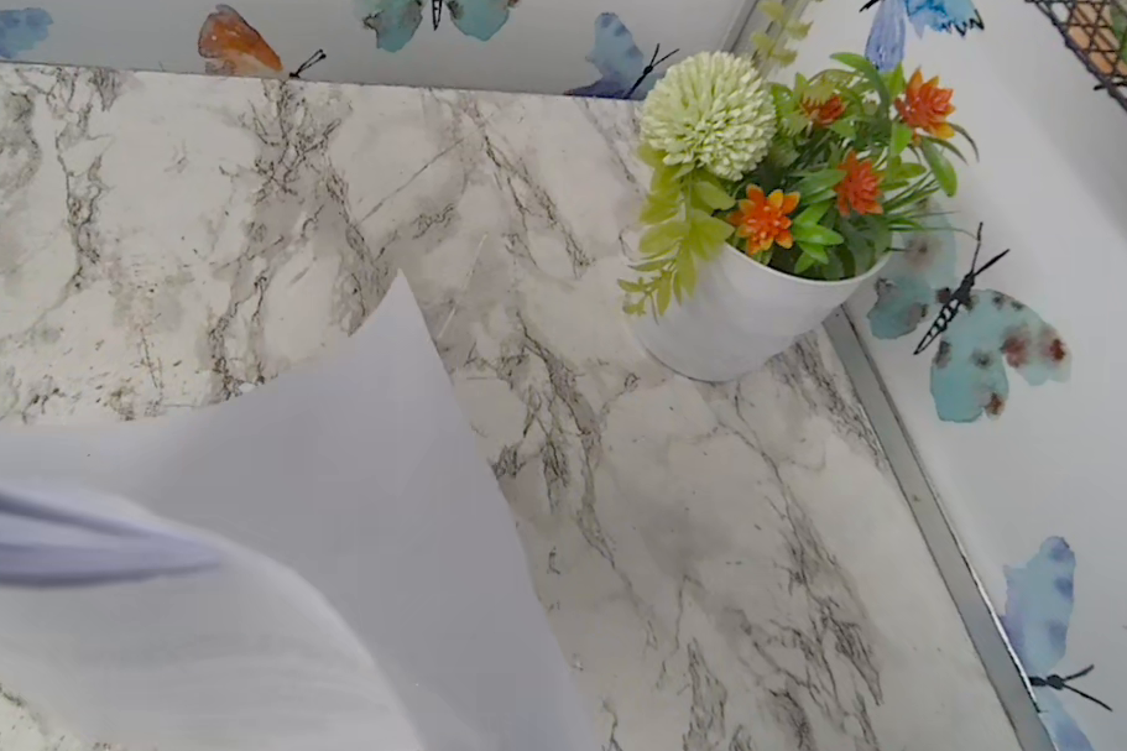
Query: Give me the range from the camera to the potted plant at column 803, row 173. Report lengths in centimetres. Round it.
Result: around 41 cm
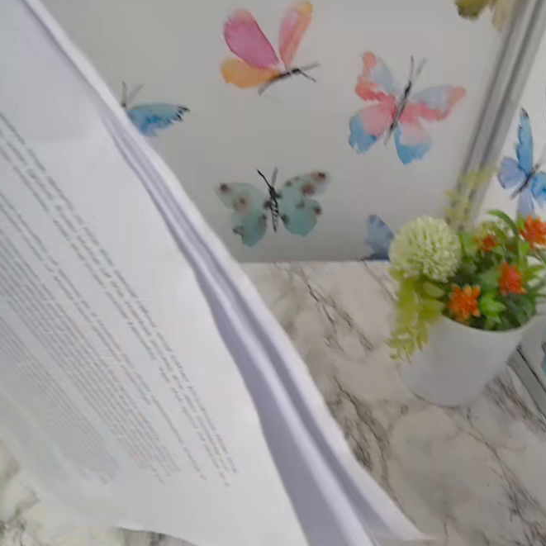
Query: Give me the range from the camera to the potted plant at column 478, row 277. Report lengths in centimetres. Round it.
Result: around 50 cm
